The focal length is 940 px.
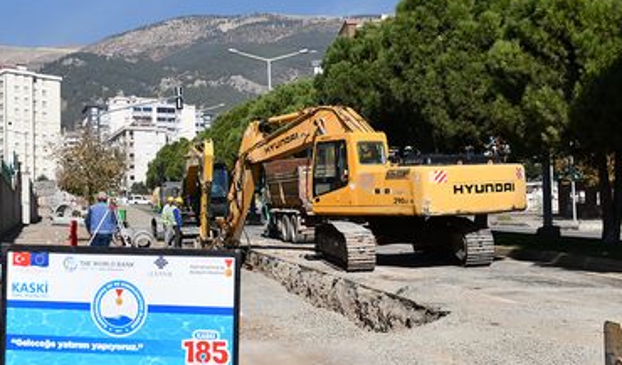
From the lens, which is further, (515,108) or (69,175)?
(69,175)

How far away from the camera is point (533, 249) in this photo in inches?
935

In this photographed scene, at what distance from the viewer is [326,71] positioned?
143 ft

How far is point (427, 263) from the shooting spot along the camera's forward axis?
73.4 ft

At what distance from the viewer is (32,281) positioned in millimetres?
5422

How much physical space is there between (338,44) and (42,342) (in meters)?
38.8

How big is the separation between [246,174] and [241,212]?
1136 millimetres

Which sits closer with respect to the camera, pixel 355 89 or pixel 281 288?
pixel 281 288

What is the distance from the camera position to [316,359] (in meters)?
10.1

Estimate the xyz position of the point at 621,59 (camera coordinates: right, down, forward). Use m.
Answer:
(7.44, -2.93, 22.78)

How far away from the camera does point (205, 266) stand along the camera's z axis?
5281 millimetres

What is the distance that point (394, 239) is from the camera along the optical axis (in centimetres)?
2231

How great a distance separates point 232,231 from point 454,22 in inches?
583

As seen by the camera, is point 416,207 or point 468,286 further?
point 416,207

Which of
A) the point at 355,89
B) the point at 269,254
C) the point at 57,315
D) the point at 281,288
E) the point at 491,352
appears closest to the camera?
the point at 57,315

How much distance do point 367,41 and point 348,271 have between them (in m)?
21.6

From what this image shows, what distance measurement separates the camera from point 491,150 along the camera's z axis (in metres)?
33.2

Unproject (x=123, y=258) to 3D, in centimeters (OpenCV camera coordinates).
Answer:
(-107, 43, 534)

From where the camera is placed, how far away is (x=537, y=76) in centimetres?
2441

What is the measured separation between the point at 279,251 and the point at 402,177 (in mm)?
6913

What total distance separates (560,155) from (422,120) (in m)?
8.97

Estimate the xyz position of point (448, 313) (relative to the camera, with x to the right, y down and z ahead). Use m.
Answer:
(1.84, 1.77, 12.57)

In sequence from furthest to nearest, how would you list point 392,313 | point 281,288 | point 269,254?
point 269,254, point 281,288, point 392,313
